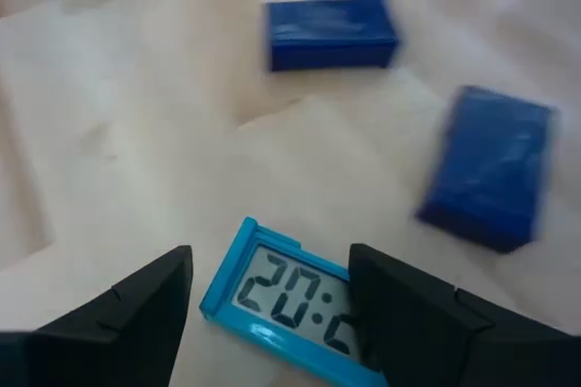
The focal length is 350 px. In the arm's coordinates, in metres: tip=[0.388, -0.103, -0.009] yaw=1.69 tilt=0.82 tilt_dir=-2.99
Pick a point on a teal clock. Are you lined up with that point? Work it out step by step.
Teal clock: at (294, 303)
Where the gripper would land, going straight down: (273, 257)
Gap right in the picture ~ 0.004 m
Gap up in the picture ~ -0.016 m
Picture right, in the arm's axes = (cos(yaw), sin(yaw)) = (cos(1.69), sin(1.69)) = (-0.119, 0.993)
Picture up, in the arm's axes = (-sin(yaw), cos(yaw)) = (-0.993, -0.119)
Move = gap right * picture right + gap up * picture up = 0.004 * (-0.119, 0.993) + (-0.016) * (-0.993, -0.119) = (0.015, 0.006) m
Goal = tip + move = (0.388, -0.103) + (0.015, 0.006) = (0.403, -0.097) m
Length of the move = sqrt(0.015**2 + 0.006**2) = 0.016 m
Lined up (within 0.02 m)? 0.016 < 0.02, so yes
